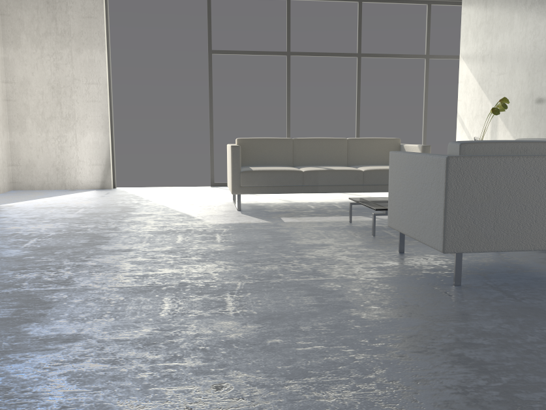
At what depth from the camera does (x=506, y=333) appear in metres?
1.99

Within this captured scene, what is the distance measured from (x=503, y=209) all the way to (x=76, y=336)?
187 cm

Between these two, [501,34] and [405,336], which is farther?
[501,34]

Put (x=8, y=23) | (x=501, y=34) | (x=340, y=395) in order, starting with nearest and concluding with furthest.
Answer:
(x=340, y=395), (x=501, y=34), (x=8, y=23)

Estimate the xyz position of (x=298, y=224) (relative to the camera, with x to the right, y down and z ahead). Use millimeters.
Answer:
(198, 150, 4485)

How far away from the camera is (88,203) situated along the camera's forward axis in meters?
5.90

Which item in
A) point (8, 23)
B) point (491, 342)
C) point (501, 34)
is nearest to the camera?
point (491, 342)

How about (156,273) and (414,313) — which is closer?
(414,313)

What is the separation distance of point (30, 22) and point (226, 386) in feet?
22.1

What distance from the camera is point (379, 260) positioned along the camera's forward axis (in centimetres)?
317

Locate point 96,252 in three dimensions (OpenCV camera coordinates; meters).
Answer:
(-1.03, 0.28, 3.41)

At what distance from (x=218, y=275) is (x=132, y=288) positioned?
0.43m

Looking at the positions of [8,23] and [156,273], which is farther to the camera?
[8,23]

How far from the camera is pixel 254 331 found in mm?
2026

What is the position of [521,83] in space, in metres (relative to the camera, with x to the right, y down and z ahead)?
(2.41, -1.17, 5.58)

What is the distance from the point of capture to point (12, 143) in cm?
723

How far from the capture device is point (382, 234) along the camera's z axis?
4.03 meters

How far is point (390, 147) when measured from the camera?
5.99 metres

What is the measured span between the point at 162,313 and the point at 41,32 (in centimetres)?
597

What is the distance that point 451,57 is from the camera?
795cm

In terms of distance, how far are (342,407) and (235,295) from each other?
1.10 m

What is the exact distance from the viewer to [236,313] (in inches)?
88.1

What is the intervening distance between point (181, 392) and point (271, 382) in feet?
0.82
